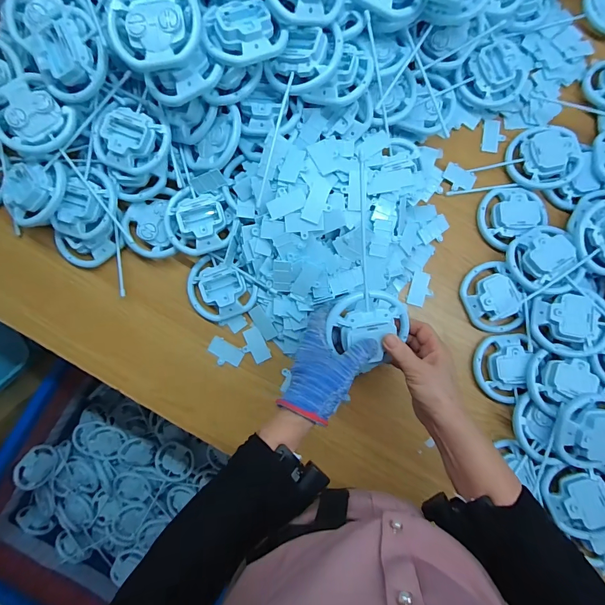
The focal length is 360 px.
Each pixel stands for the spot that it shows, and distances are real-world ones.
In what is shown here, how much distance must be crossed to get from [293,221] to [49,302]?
0.40 meters

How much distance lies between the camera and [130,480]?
1.01 m

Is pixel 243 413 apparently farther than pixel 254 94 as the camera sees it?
Yes

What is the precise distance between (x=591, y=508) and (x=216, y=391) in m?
0.56

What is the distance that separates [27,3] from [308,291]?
1.752ft

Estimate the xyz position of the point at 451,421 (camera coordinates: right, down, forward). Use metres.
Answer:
(0.156, 0.125, 0.380)

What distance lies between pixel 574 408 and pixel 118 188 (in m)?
0.72

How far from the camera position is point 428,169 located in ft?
1.83

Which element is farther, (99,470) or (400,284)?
(99,470)

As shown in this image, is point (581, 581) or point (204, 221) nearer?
point (581, 581)

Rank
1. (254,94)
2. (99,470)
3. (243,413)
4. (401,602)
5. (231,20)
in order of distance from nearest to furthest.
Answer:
(401,602) < (231,20) < (254,94) < (243,413) < (99,470)

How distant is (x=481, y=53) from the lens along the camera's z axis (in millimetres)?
549

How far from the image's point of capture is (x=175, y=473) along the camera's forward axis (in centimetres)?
100.3

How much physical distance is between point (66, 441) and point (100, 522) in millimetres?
247

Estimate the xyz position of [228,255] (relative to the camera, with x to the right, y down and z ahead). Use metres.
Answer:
(-0.105, -0.067, 0.516)

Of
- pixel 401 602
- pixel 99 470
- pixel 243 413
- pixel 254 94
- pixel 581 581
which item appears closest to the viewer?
pixel 401 602

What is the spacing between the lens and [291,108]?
1.683ft

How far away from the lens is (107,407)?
1068 millimetres

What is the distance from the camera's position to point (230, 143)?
19.43 inches

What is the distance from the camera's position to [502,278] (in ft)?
1.77

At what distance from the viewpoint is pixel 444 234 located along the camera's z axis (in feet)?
1.87

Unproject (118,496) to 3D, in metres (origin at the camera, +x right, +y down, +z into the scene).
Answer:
(-0.516, 0.544, 1.017)

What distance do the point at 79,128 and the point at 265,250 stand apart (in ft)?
1.03
